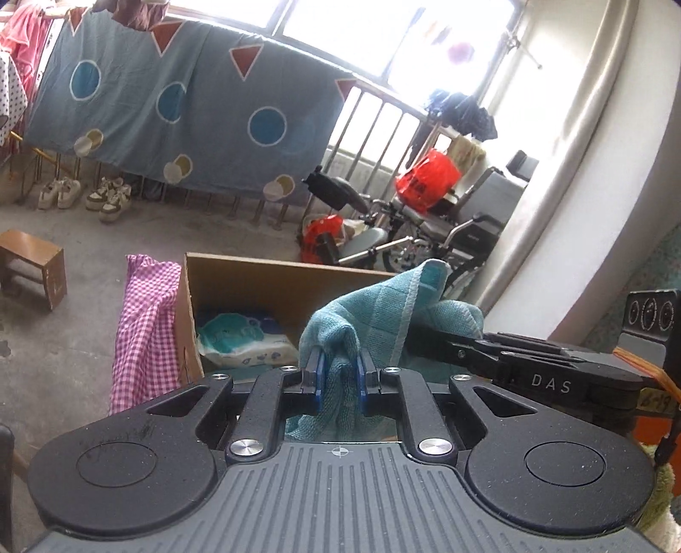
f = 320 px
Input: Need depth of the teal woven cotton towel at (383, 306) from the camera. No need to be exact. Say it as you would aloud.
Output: sixteen centimetres
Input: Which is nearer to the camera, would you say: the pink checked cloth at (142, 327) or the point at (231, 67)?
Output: the pink checked cloth at (142, 327)
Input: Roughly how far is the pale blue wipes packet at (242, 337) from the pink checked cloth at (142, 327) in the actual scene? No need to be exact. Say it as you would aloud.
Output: twelve centimetres
